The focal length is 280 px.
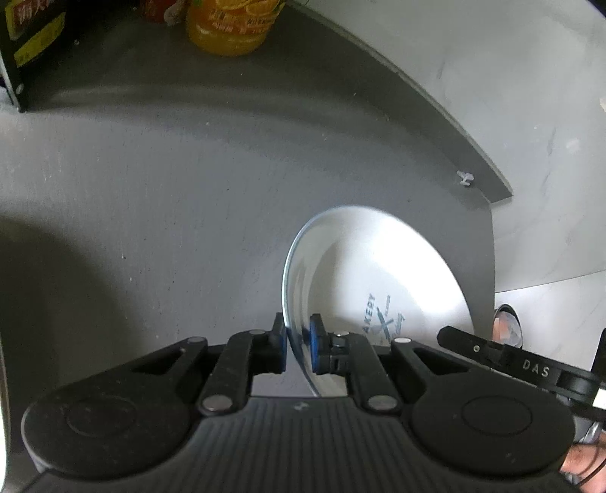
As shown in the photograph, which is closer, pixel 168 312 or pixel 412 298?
pixel 168 312

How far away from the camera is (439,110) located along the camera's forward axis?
28.7 cm

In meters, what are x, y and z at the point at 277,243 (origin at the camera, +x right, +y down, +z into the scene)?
(-0.016, -0.007, 0.201)

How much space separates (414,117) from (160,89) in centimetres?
28.7

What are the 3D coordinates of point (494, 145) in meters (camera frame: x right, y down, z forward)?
(0.279, -0.154, 0.315)

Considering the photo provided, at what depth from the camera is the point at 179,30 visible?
19.6 cm

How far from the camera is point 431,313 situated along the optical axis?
21.6cm

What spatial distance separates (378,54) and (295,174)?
18.5 cm

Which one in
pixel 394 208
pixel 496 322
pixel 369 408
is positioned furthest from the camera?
pixel 496 322

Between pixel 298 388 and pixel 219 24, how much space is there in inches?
11.50

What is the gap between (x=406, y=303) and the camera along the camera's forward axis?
21.5 cm

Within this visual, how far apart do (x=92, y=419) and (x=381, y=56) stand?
35.9 cm

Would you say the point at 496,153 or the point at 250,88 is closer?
the point at 250,88

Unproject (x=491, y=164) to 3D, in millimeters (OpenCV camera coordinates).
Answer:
(286, -132, 338)

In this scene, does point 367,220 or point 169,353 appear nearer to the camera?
point 169,353

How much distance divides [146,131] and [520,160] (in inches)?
18.61

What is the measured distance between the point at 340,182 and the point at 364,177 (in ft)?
0.10

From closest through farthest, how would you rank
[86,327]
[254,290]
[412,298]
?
1. [86,327]
2. [254,290]
3. [412,298]

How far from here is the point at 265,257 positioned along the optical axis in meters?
0.19

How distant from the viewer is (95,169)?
0.483 ft

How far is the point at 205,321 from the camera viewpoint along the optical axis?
0.542 feet

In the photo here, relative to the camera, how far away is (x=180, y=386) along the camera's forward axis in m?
0.07

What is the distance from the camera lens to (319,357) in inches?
4.11
